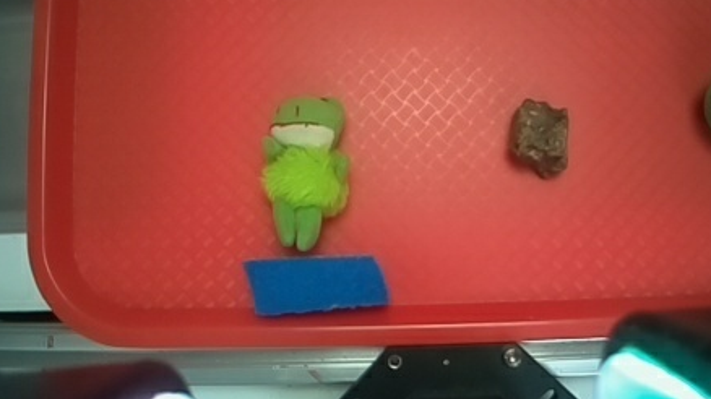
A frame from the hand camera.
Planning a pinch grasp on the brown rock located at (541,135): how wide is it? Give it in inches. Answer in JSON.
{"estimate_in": 1.2}

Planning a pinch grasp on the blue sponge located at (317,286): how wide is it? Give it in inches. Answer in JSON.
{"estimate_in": 1.2}

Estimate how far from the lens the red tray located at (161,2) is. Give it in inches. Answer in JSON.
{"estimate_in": 11.5}

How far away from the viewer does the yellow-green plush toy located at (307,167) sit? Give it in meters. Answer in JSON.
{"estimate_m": 0.268}

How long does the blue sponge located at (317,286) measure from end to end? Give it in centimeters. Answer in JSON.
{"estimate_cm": 6.8}

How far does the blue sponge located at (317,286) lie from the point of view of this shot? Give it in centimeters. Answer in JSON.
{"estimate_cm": 27.2}

